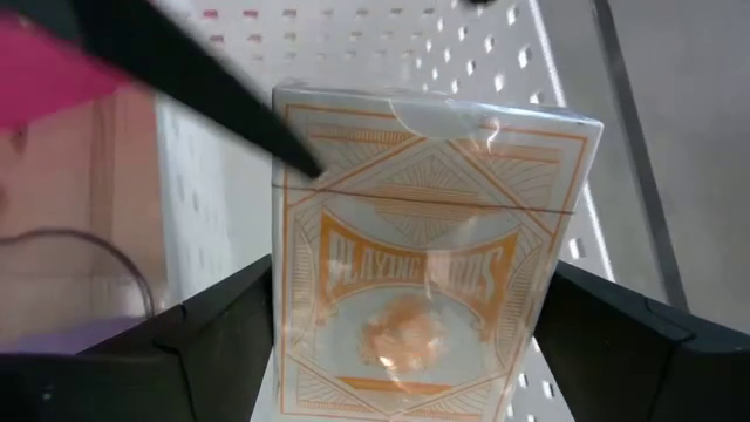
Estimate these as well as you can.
State the distance between the gripper fingertips and the orange-printed playing-card box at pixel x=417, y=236.
a: 0.4 cm
b: 0.9 cm
c: 2.0 cm
d: 0.2 cm
c
